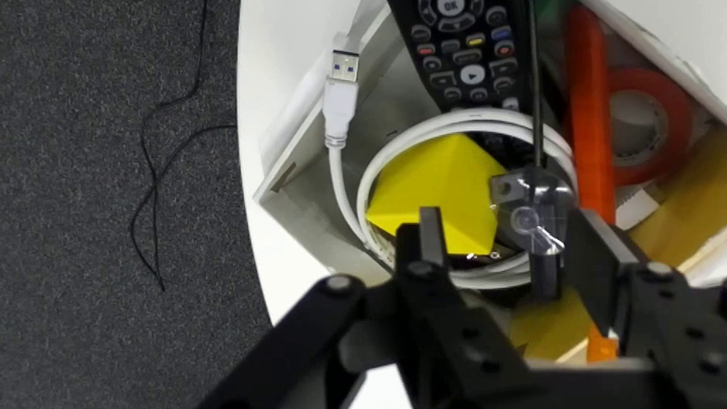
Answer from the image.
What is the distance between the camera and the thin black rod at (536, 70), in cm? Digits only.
22.1
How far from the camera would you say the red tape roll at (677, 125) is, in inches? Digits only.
10.8
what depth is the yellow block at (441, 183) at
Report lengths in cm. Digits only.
25.0
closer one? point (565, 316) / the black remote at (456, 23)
black remote at (456, 23)
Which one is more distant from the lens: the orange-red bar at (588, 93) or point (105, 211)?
point (105, 211)
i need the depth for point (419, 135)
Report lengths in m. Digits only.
0.252
